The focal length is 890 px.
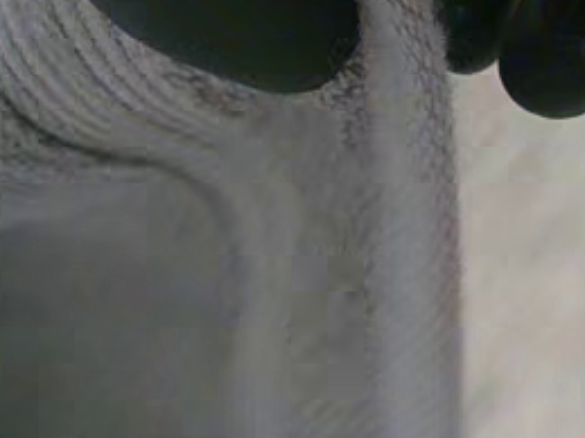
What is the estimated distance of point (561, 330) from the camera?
577 mm

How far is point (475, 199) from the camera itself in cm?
60.5

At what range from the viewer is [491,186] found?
23.59 inches

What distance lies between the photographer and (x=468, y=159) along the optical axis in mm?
606

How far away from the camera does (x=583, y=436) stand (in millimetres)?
570
